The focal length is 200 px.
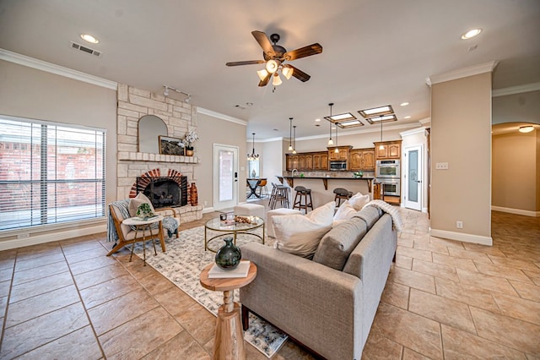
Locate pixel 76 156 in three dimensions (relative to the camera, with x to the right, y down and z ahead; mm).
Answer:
(-3610, -433, 3691)

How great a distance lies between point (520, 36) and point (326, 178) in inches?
156

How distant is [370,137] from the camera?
7.79 meters

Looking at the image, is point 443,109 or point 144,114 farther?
point 144,114

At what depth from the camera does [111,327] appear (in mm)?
1559

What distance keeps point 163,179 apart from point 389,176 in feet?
24.1

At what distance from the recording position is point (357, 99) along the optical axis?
4688 millimetres

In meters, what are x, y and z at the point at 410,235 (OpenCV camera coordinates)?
(2.67, 1.05, 3.77)

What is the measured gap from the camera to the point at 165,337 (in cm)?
146

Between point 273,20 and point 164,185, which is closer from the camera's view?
point 273,20

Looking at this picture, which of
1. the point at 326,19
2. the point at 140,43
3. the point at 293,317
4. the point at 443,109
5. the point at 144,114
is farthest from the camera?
the point at 144,114

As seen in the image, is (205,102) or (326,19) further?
(205,102)

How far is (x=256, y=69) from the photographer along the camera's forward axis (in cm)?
341

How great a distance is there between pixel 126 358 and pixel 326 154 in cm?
864

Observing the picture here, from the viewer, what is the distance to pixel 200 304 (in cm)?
183

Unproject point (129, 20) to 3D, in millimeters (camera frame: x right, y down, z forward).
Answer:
(-1650, -1869, 2326)

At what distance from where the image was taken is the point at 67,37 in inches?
104

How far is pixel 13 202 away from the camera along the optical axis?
10.2 feet

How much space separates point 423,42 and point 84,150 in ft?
19.1

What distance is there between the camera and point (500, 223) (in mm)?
4566

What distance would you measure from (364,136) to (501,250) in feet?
18.6

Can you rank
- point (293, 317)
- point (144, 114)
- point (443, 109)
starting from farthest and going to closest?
point (144, 114)
point (443, 109)
point (293, 317)

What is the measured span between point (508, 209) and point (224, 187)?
8.40 m
